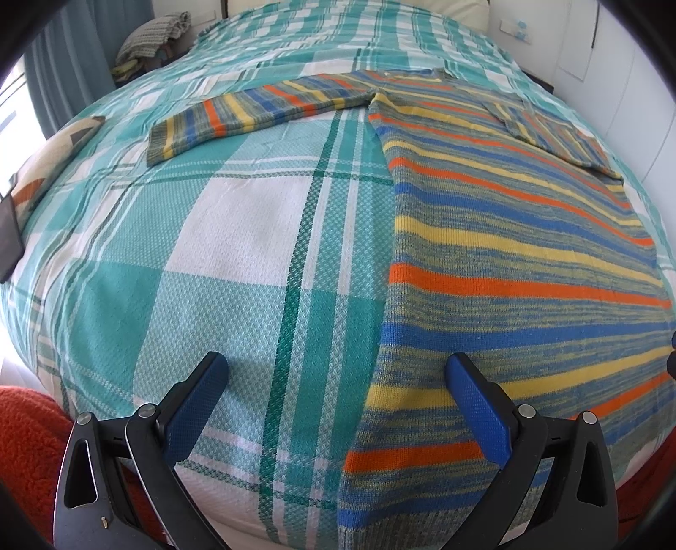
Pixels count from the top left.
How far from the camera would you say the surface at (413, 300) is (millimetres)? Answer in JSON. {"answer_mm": 108}
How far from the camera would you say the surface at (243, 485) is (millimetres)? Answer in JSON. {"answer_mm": 85}
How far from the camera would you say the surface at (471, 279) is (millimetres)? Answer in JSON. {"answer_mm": 116}
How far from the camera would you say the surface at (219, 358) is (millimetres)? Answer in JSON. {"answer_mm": 97}
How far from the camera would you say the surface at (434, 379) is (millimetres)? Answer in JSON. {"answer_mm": 96}
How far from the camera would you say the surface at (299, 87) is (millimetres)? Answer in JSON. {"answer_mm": 248}
